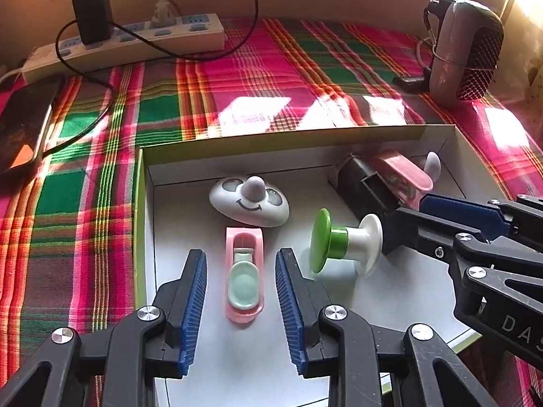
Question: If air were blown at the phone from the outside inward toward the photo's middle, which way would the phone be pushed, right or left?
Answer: right

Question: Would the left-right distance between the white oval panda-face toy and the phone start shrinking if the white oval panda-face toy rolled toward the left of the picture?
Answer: yes

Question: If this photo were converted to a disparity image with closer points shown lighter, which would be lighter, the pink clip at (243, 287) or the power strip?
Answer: the pink clip

